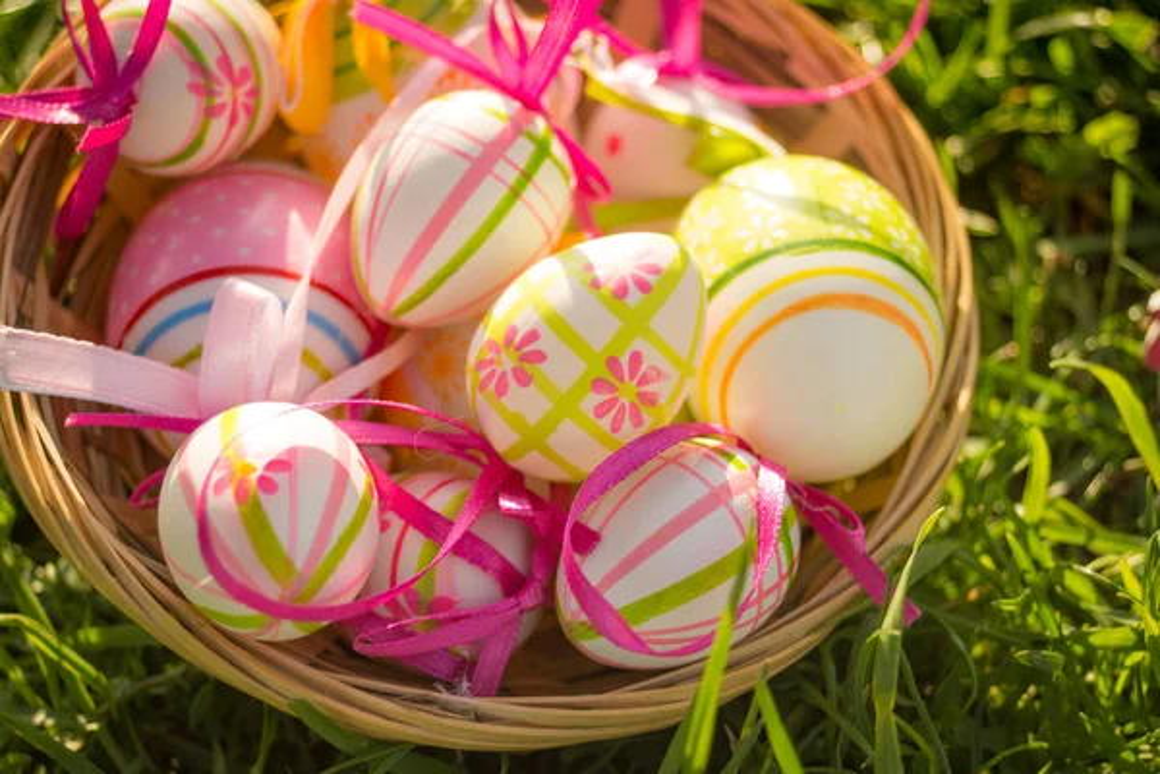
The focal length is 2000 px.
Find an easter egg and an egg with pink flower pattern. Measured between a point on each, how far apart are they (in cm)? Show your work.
Easter egg: pixel (812, 316), depth ≈ 36.0 cm
Egg with pink flower pattern: pixel (586, 353), depth ≈ 34.5 cm
Difference in the image plane ≈ 4.1 cm
Depth difference = 36.0 - 34.5 = 1.5 cm
Straight-line distance = √(difference in the image plane² + depth difference²) = √(4.1² + 1.5²) = 4.4 cm
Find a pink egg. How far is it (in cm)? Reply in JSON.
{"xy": [242, 250], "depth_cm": 37.3}
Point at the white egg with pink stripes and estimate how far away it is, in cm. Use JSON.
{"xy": [677, 556], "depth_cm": 34.0}
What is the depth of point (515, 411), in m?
0.350
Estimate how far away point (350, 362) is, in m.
0.380
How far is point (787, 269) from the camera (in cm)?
36.3
